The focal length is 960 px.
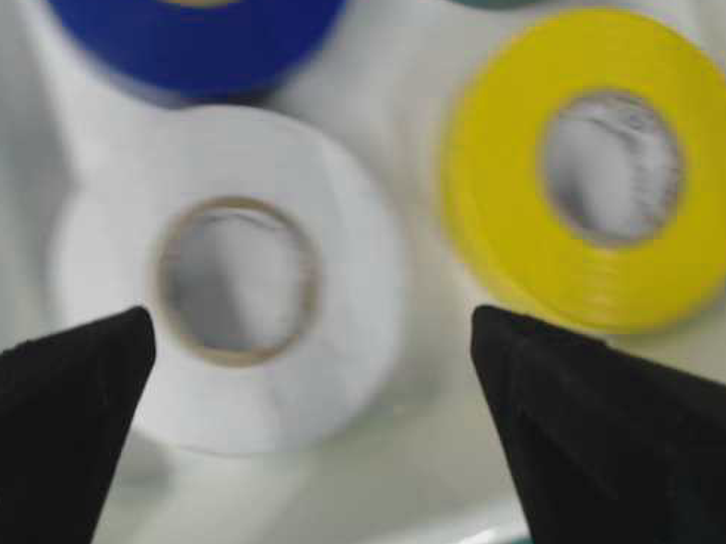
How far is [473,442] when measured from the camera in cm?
23.0

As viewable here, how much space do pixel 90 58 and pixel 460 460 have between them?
0.406 feet

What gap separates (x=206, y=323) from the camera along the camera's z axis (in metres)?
0.215

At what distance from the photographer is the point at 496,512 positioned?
20.4 centimetres

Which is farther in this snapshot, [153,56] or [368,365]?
[368,365]

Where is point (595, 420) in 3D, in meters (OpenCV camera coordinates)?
(0.025, 0.016, 0.105)

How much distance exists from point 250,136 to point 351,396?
66 millimetres

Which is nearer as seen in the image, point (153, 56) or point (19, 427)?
point (19, 427)

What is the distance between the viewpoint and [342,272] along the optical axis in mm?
232

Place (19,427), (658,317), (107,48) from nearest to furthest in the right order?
(19,427), (107,48), (658,317)

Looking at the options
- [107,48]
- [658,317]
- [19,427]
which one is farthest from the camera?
[658,317]

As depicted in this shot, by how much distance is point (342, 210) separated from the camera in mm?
233

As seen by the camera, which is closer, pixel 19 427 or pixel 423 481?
pixel 19 427

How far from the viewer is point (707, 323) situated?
0.249m

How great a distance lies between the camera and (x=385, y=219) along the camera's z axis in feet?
0.771

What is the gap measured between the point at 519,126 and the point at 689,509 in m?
0.152

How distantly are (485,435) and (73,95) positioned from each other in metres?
0.126

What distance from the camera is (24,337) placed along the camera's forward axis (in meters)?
0.210

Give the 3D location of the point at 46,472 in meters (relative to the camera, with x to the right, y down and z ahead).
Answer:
(-0.042, 0.027, 0.125)

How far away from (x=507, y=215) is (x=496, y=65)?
1.37 inches

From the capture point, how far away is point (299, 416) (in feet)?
0.728

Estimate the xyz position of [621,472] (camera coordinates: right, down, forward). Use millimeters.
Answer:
(26, 20, 98)

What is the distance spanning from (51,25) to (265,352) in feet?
0.300
